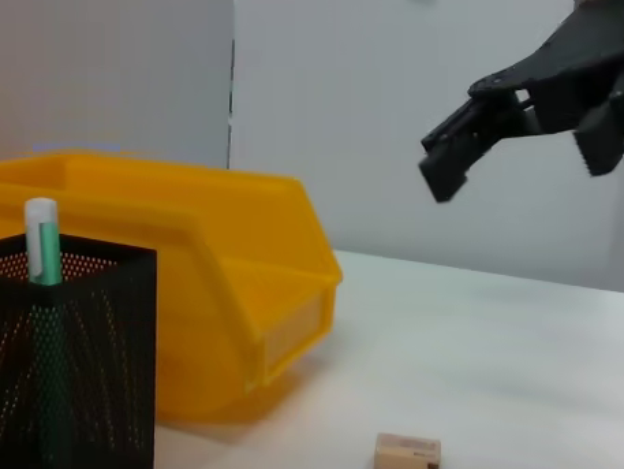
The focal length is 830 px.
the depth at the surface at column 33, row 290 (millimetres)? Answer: 316 mm.
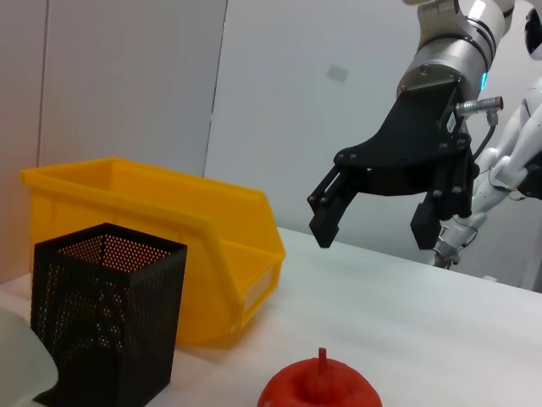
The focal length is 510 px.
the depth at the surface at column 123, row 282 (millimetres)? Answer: 307 mm.
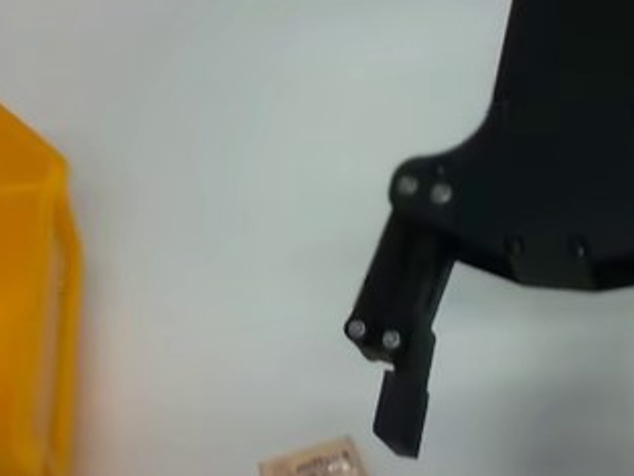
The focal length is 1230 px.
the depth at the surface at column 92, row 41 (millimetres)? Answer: 604 mm.
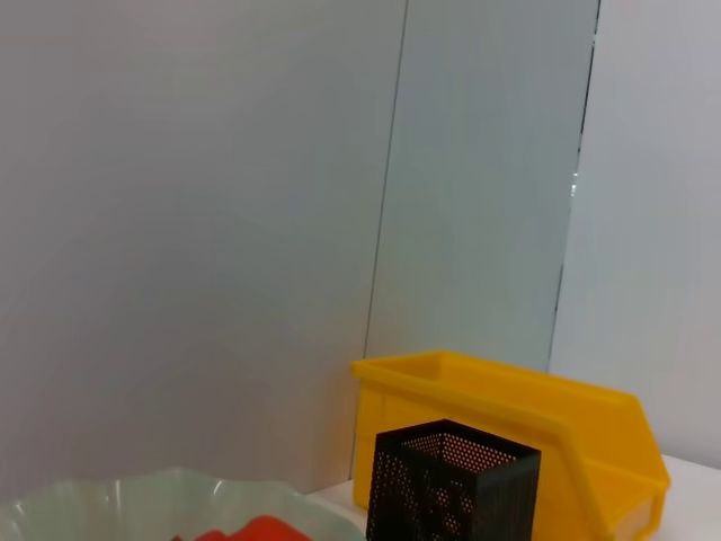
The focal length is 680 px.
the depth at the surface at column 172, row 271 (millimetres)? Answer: 458 mm.
